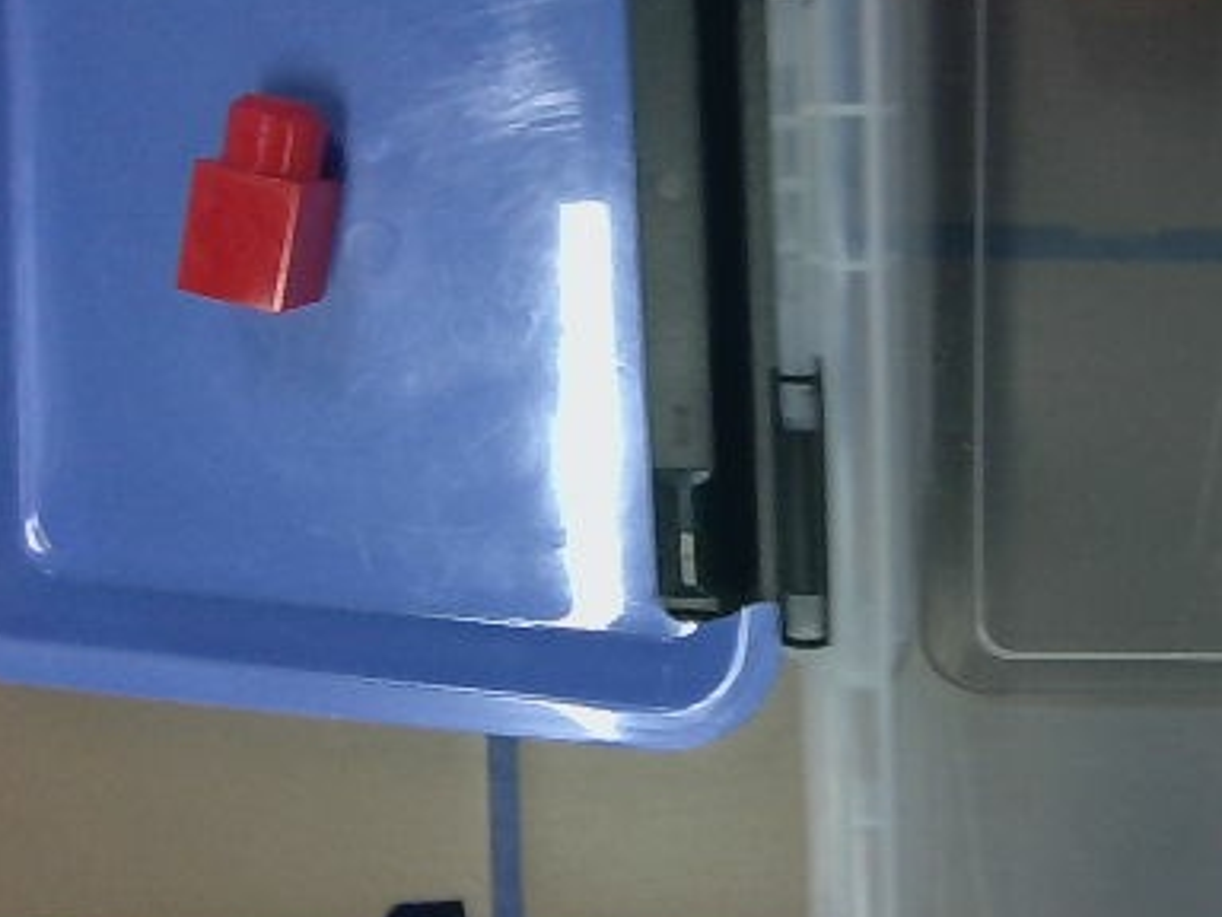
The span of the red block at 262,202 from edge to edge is 3.8 cm.
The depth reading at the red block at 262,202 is 41.1 cm.
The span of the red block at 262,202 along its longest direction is 5.8 cm.
